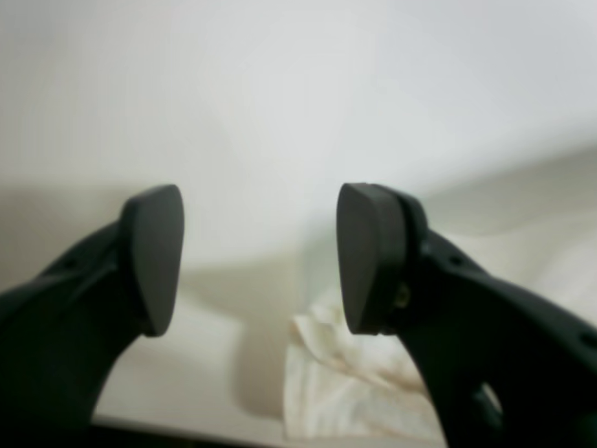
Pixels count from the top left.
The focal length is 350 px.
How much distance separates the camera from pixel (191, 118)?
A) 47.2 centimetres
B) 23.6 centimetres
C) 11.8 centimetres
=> B
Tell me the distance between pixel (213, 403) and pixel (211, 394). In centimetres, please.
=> 0.6 centimetres
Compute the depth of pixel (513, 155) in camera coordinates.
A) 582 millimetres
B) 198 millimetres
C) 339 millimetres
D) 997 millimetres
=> B
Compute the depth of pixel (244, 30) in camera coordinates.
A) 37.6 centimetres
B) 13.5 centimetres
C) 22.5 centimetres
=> C
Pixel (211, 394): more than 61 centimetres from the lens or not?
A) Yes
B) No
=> B
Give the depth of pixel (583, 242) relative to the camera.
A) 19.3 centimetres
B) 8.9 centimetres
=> A
